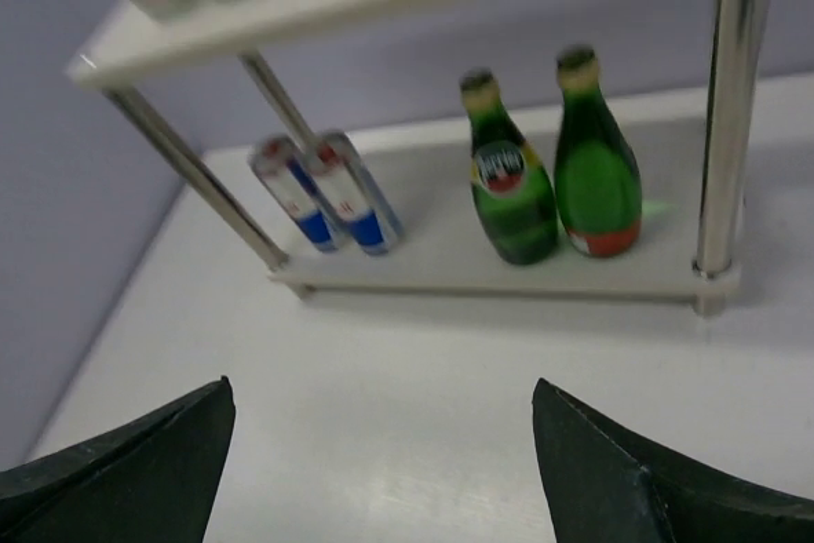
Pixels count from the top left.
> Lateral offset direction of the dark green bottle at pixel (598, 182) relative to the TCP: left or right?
Right.
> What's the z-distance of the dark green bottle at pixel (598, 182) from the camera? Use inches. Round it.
16in.
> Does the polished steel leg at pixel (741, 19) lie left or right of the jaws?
Right.
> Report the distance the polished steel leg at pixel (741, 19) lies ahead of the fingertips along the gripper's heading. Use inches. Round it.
8in.
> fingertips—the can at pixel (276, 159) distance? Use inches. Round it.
17in.
